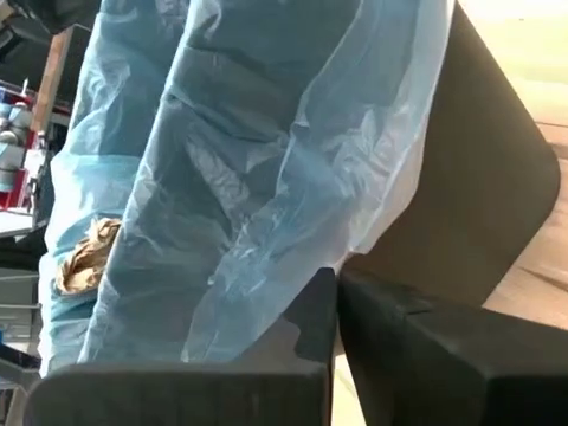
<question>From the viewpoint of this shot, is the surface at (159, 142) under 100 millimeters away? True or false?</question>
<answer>True.</answer>
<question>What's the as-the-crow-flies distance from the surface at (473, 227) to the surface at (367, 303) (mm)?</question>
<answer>Approximately 135 millimeters.</answer>
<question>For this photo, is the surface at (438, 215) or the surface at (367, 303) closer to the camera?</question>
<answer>The surface at (367, 303).</answer>
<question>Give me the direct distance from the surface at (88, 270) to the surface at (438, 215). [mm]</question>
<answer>Approximately 156 millimeters.</answer>
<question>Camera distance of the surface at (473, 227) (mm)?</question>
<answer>Approximately 187 millimeters.</answer>
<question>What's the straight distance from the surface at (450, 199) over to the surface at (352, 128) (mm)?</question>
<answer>Approximately 91 millimeters.</answer>
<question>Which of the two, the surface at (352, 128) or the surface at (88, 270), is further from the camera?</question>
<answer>The surface at (88, 270).</answer>
